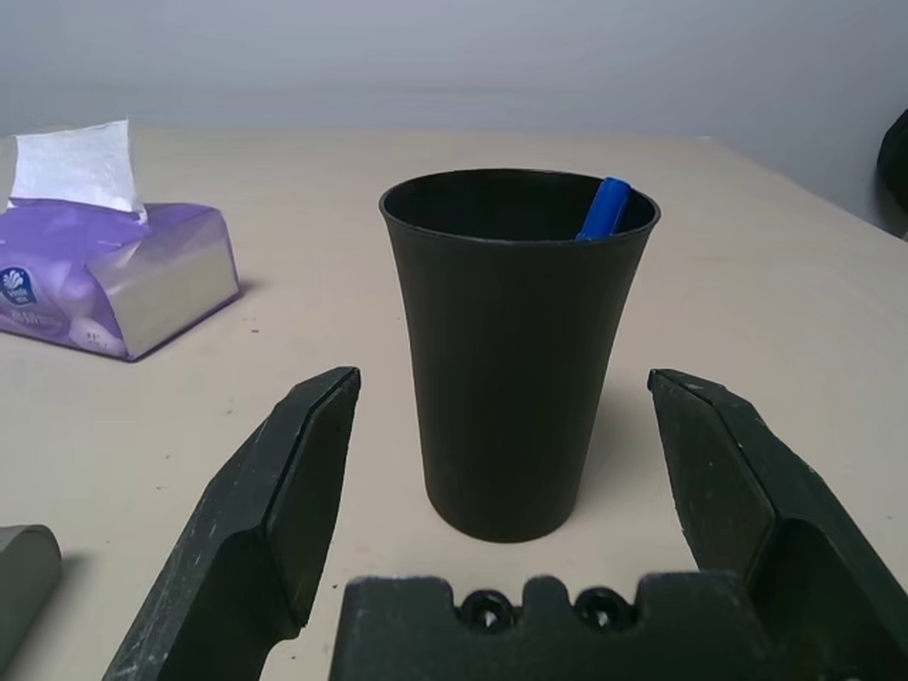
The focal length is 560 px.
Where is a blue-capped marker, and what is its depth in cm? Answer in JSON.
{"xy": [606, 209], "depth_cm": 18.1}
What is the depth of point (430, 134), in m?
0.95
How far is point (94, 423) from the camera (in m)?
0.26
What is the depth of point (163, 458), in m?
0.24
